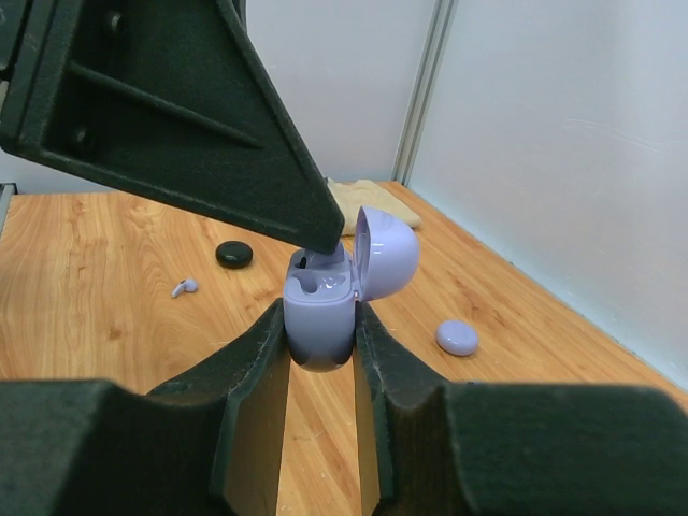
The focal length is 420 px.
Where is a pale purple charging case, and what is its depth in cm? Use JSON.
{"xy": [324, 290], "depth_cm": 11.6}
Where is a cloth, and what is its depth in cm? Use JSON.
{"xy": [363, 192], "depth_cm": 78.6}
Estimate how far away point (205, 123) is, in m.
0.111
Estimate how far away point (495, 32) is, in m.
0.708
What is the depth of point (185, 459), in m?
0.052
